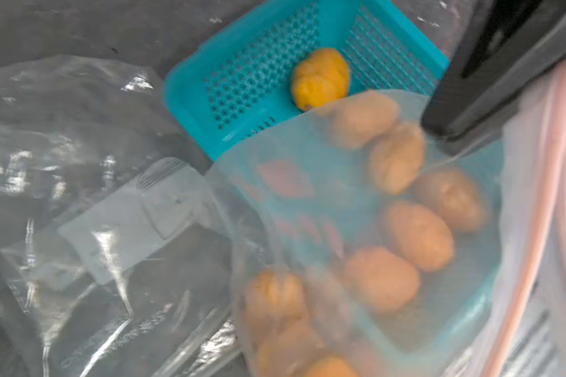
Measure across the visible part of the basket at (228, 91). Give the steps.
True span ≈ 27.1 cm
Edges: (165, 94), (410, 21)
Span in pixels = √((410 - 165)² + (94 - 21)²) = 256 px
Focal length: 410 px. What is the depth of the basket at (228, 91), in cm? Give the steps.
Depth = focal length × true span / span in pixels = 410 × 27.1 / 256 = 43.4 cm
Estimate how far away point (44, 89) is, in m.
0.415
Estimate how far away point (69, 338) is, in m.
0.417
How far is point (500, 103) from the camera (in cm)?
10.3
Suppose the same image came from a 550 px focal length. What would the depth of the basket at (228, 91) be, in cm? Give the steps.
Depth = focal length × true span / span in pixels = 550 × 27.1 / 256 = 58.2 cm
